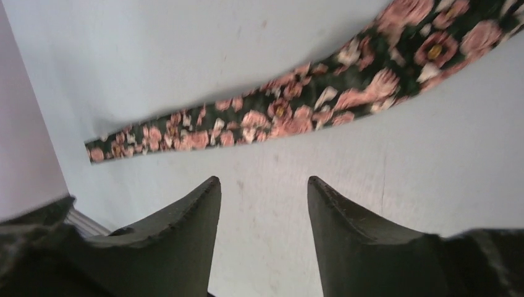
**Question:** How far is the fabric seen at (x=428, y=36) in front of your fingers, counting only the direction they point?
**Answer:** 9.6 cm

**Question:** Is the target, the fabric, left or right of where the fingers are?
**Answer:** right

